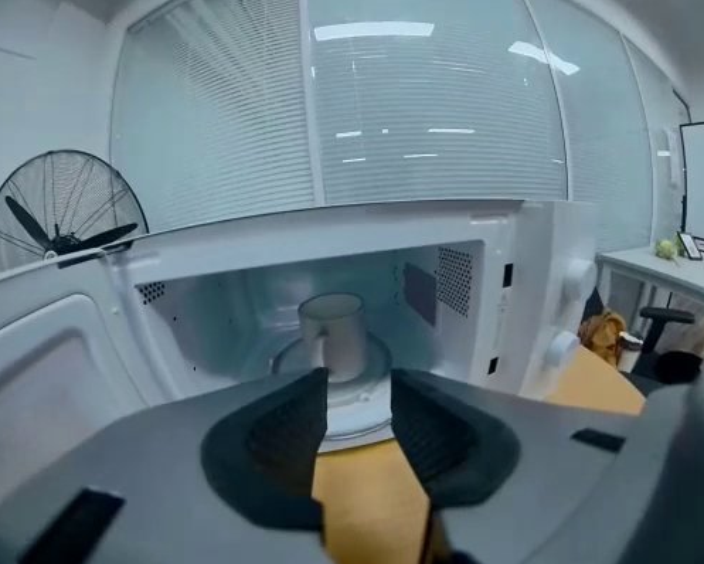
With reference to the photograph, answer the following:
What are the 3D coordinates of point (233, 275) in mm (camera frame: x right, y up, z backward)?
(-209, 9, -349)

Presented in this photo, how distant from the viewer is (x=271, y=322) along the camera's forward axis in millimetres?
413

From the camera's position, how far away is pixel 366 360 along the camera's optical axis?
0.882ft

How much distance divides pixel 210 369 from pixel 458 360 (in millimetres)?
292

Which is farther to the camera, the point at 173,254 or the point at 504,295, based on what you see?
the point at 504,295

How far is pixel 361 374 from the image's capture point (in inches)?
10.63

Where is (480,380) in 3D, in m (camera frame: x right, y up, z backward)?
(0.140, -0.110, -0.203)

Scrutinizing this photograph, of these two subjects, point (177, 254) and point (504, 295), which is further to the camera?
point (504, 295)

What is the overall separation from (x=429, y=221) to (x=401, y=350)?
8.80 inches

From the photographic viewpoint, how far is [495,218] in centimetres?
15.0

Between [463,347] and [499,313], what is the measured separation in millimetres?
52

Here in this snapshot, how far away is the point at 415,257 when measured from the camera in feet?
0.982

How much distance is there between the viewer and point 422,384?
81 millimetres

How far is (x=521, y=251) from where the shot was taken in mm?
155

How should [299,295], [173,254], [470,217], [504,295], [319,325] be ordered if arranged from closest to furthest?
1. [173,254]
2. [470,217]
3. [504,295]
4. [319,325]
5. [299,295]

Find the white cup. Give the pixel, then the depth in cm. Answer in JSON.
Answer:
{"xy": [335, 332], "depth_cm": 23.0}

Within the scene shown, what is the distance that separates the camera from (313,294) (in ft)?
1.361

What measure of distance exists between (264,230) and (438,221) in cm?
11.8
